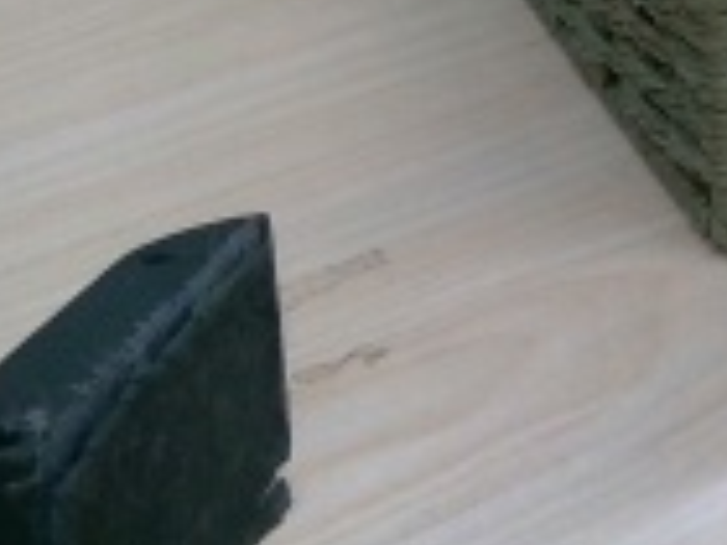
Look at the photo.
How far away from the viewer does the spot at pixel column 28, row 163 sit?

31.5 cm from the camera.

What's the depth of the spot at pixel column 220, row 28 in this frame?

About 33.9 cm from the camera.

How much distance lies between the spot at pixel column 122, row 199 and the spot at pixel column 28, row 121, point to point?

My estimate is 5.3 cm.

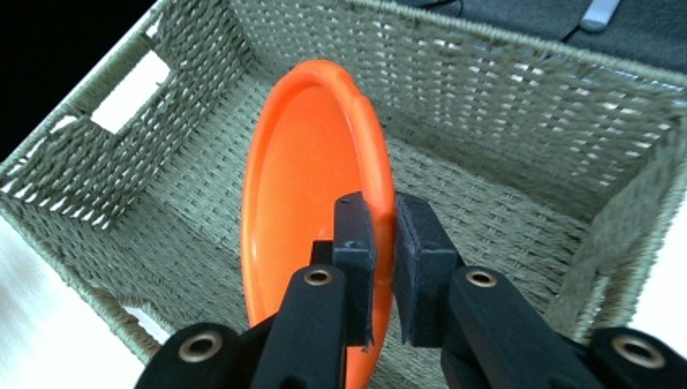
How far away from the viewer does the spot at pixel column 605, row 224 sit?

22.1 cm from the camera.

What's the depth of the spot at pixel column 219, row 166 in this frame?

About 36.2 cm from the camera.

How much distance lies between the spot at pixel column 107, row 373 and the spot at pixel column 577, row 114, point to point?

My estimate is 42.0 cm.

